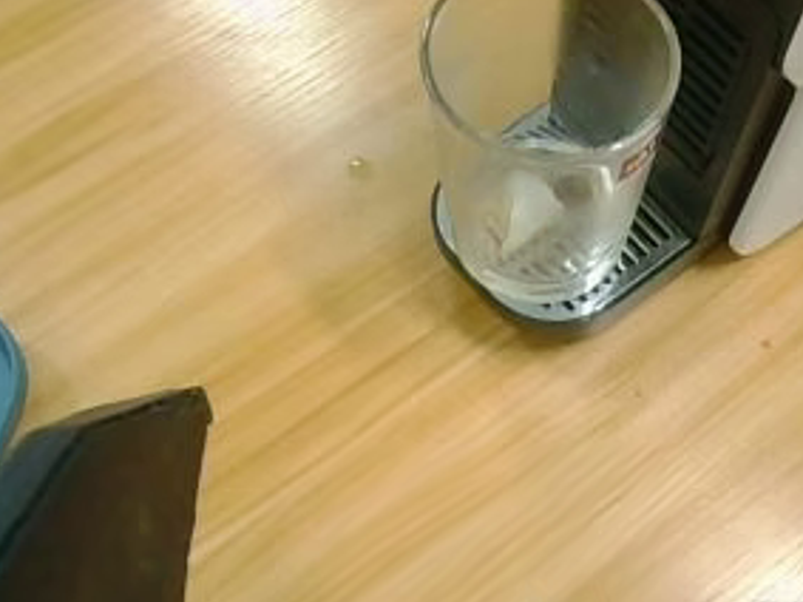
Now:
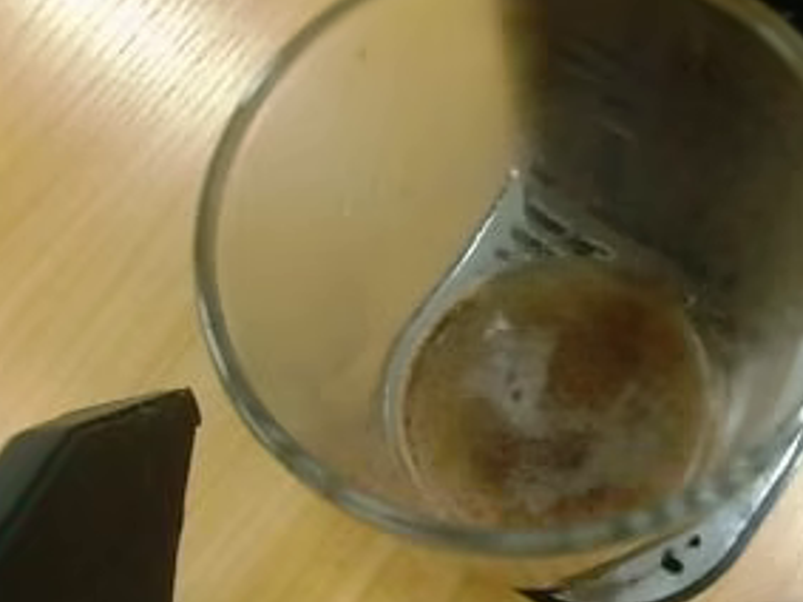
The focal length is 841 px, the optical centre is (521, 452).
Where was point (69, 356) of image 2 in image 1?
[262, 129]
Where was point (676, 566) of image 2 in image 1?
[571, 306]
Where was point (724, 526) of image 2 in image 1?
[601, 291]
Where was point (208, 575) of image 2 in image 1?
[312, 263]
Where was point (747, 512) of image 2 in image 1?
[614, 288]
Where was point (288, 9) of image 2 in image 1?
out of view
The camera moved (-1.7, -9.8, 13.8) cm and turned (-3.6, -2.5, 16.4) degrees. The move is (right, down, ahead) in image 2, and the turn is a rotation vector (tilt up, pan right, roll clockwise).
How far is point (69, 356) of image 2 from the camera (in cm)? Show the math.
In image 1: (262, 129)
Lens distortion: small
Corrected for the turn = (262, 129) rotated by (3.6, 2.5, -16.4) degrees = (207, 156)
Disparity in y = 156 - 356 = -200 px
Pixels from centre = 156 - 452 = -296 px
Depth = (focal length * move down - pixels from centre * move ahead) / disparity = (841 * (-9.8) - (-296) * 13.8) / (-200) = (-8241.8 - (-4084.8)) / (-200) = -4157 / (-200) = 20.8 cm
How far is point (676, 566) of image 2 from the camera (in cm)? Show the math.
In image 1: (571, 306)
Lens distortion: small
Corrected for the turn = (571, 306) rotated by (3.6, 2.5, -16.4) degrees = (557, 238)
Disparity in y = 238 - 566 = -328 px
Pixels from centre = 238 - 452 = -214 px
Depth = (focal length * move down - pixels from centre * move ahead) / disparity = (841 * (-9.8) - (-214) * 13.8) / (-328) = (-8241.8 - (-2953.2)) / (-328) = -5288.6 / (-328) = 16.1 cm
